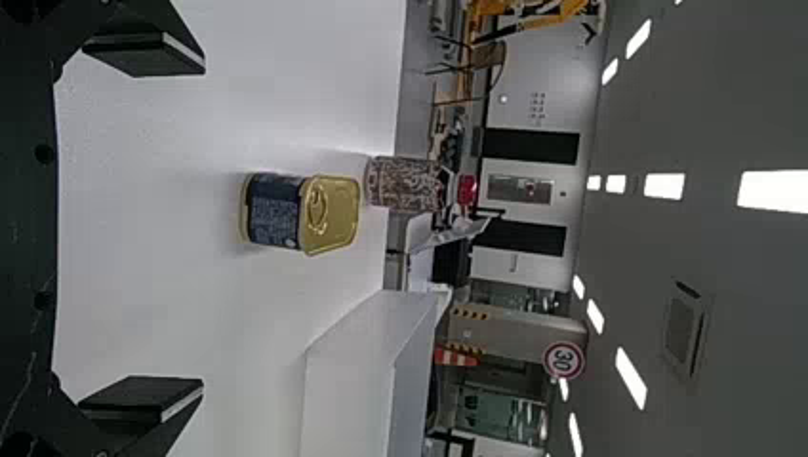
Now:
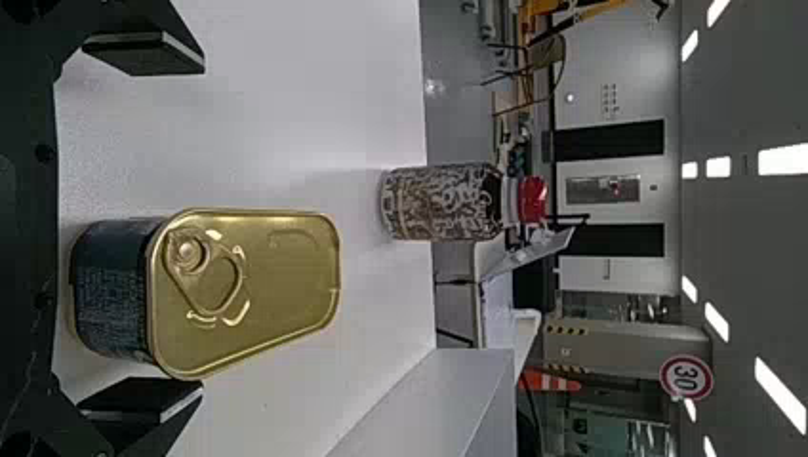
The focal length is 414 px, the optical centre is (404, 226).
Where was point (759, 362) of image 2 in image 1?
[620, 351]
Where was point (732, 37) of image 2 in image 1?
[647, 72]
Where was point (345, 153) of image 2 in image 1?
[352, 142]
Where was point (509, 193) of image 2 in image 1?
[453, 183]
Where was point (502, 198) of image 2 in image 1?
[448, 187]
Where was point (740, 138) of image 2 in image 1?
[635, 160]
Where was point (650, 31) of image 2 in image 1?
[579, 52]
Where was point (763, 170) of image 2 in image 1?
[647, 191]
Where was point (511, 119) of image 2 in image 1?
[448, 111]
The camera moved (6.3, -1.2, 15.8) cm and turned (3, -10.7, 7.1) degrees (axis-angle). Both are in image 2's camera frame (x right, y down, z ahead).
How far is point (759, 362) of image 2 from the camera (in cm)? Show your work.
In image 1: (620, 351)
Lens distortion: small
Corrected for the turn = (620, 351) rotated by (-3, 10.7, -7.1) degrees = (754, 356)
Shift in y = 356 - 362 = -6 px, too small to triangulate
Estimated depth: about 439.1 cm
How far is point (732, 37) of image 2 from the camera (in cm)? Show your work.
In image 1: (647, 72)
Lens distortion: small
Corrected for the turn = (647, 72) rotated by (-3, 10.7, -7.1) degrees = (734, 40)
Shift in y = 40 - 37 = 3 px, too small to triangulate
Estimated depth: about 500.5 cm
